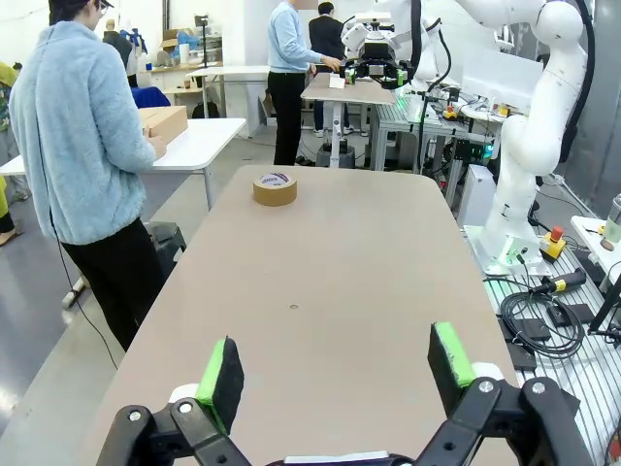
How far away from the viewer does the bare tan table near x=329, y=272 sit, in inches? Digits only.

25.3

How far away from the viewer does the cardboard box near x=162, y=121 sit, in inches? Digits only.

47.8

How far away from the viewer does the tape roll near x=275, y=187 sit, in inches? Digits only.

32.7

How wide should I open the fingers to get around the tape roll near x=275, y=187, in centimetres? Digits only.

10.8

